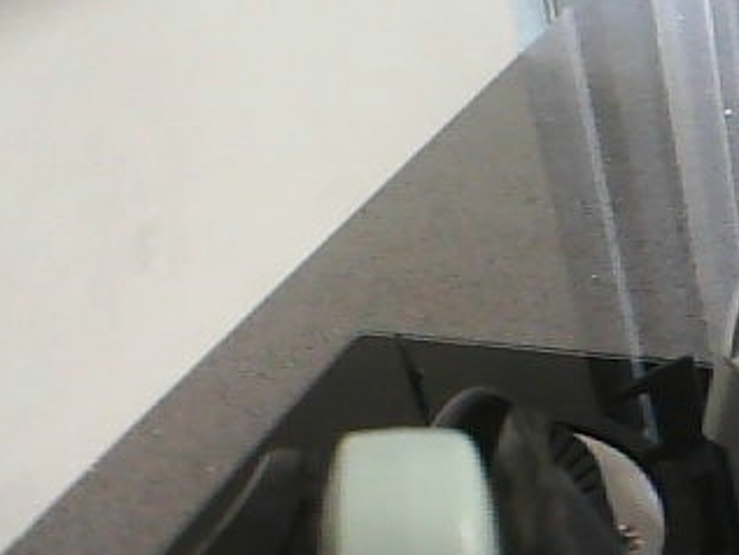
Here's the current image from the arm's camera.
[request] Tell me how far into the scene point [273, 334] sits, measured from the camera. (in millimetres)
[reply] about 767 mm
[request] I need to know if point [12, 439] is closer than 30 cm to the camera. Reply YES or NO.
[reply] NO
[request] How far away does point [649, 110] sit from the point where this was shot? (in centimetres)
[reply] about 90.5 cm
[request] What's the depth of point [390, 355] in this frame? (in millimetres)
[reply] about 697 mm
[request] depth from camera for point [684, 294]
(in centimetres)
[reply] about 66.7 cm
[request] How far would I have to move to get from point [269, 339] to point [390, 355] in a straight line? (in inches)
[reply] about 4.1 in
